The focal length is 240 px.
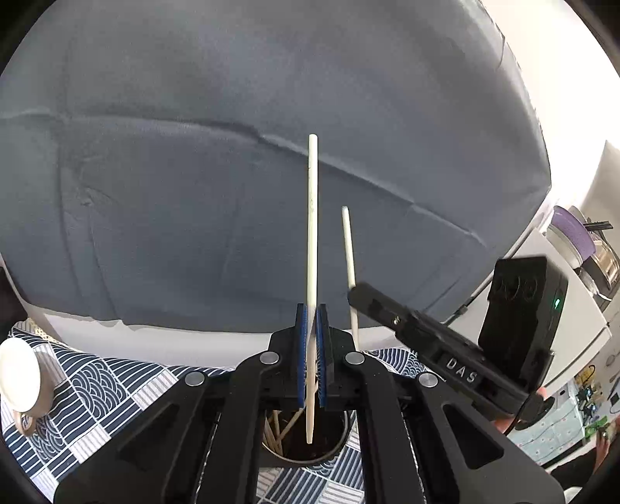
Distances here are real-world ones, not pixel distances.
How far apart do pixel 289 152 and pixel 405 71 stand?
14.1 cm

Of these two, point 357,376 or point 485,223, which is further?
point 485,223

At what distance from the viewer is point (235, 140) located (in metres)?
0.172

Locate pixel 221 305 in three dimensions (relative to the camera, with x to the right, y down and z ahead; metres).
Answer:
(-0.121, 0.074, 0.310)

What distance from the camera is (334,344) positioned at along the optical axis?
0.287 feet

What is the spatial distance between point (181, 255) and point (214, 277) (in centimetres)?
5.2

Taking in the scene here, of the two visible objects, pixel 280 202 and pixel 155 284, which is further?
pixel 155 284

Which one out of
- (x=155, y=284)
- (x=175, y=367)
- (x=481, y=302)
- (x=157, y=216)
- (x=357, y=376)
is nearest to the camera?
(x=357, y=376)

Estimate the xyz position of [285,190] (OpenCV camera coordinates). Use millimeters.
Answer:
(-22, -58, 220)

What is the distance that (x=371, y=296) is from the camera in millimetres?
160

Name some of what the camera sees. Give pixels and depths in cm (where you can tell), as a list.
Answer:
- grey-blue sofa [271,155]: 19.2 cm
- round holder [341,446]: 16.3 cm
- patterned cloth [97,388]
- white cup [19,376]

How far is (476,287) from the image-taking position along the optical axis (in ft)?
2.111

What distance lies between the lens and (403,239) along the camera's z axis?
32.9 cm

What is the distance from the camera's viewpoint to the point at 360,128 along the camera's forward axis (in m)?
0.197

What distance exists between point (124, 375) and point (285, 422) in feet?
0.756

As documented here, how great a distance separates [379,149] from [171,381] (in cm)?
39.3

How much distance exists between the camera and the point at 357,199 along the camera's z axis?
0.833 feet

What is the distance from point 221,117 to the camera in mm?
156
